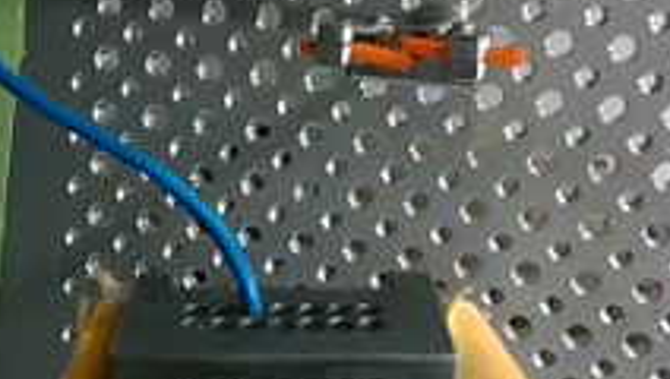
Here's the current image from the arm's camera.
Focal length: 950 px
Q1. Judge whether the spot at pixel <643, 143> lies more than 20 cm away from the camera.
A1. yes

Q2. Who is nearer to the camera, the spot at pixel <181, 143> or the spot at pixel <127, 364>?
A2. the spot at pixel <127, 364>

Q3. From the camera, how far is the spot at pixel <304, 260> in centimeters?
A3. 35.2 cm

Q4. The spot at pixel <207, 244> or the spot at pixel <219, 323>, which one's closer?
A4. the spot at pixel <219, 323>

Q5. If you stretched a string from the spot at pixel <219, 323> straight to the spot at pixel <181, 143>, how long would it be in centimeters?
A5. 24.2 cm

Q6. What's the camera depth reading for the spot at pixel <573, 1> in centimeters?
A6. 32.2 cm

